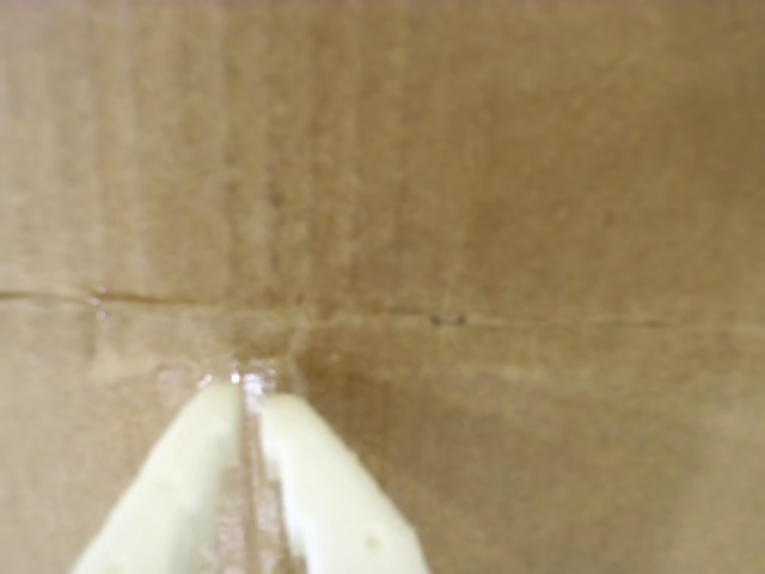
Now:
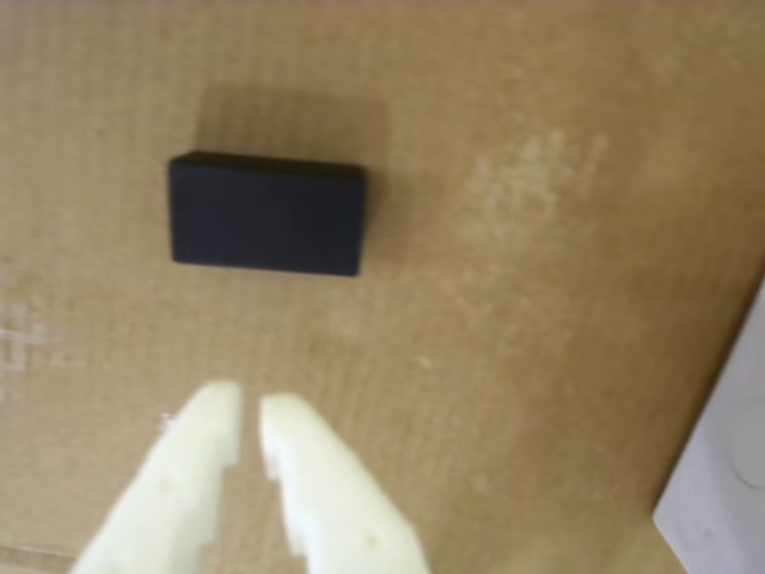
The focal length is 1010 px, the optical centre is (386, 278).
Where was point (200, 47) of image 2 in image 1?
out of view
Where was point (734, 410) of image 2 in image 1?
out of view
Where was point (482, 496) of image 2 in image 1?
out of view
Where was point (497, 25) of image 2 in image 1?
out of view
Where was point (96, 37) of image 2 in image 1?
out of view
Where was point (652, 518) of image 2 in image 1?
out of view
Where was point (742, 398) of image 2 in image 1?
out of view
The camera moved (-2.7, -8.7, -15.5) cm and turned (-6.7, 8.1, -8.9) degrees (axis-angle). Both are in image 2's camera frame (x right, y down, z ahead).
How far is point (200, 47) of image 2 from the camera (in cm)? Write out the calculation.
Same point in image 1: out of view, so can't triangulate
Depth by eye ≈ 18.3 cm
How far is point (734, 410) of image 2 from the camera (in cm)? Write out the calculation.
Same point in image 1: out of view, so can't triangulate
Depth by eye ≈ 21.0 cm
